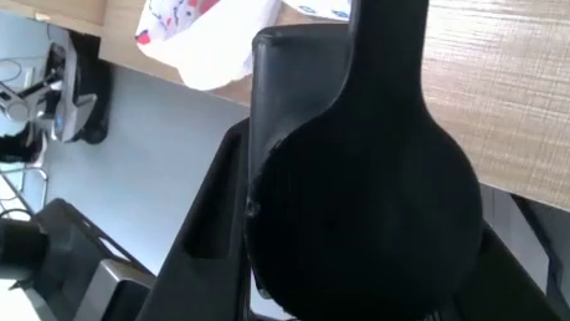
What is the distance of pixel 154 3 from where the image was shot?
535mm

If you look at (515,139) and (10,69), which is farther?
(10,69)

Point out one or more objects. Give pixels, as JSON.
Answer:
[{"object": "held box", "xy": [296, 95]}]

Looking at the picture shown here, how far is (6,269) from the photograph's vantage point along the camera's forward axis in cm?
54.0

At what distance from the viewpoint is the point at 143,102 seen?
203.9 cm

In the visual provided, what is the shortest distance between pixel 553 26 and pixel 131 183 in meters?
2.018

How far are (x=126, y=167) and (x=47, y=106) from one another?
516mm

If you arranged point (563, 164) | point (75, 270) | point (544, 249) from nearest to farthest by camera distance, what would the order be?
point (563, 164) → point (75, 270) → point (544, 249)

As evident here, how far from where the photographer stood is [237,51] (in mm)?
479

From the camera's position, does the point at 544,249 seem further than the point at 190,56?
Yes

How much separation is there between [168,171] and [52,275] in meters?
1.317

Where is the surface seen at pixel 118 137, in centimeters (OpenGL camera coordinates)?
(-89.0, 12.3, -217.2)

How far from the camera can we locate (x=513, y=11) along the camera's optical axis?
0.324 meters

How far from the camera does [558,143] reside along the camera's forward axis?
0.302 meters

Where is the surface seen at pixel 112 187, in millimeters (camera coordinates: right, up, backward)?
(-924, -143, -2175)

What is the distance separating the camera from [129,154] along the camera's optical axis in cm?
208.4

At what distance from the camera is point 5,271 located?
21.32 inches

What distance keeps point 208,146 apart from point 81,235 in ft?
3.724
